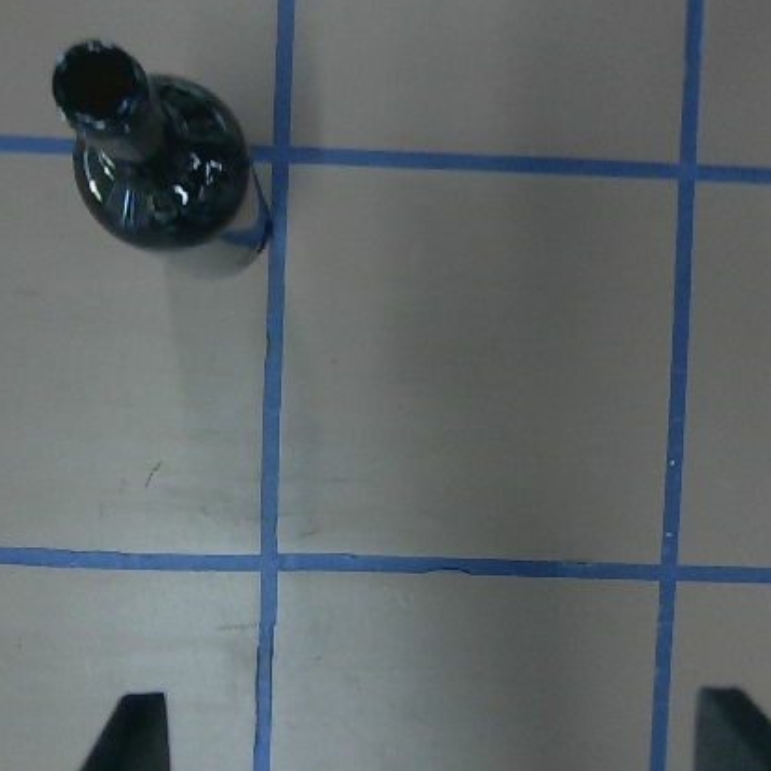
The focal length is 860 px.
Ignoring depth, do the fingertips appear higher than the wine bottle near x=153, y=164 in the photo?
no
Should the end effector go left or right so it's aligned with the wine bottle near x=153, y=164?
left
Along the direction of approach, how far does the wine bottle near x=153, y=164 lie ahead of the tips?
roughly 168 mm
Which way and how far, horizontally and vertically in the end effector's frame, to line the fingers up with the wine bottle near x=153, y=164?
left by 88 mm; up by 127 mm
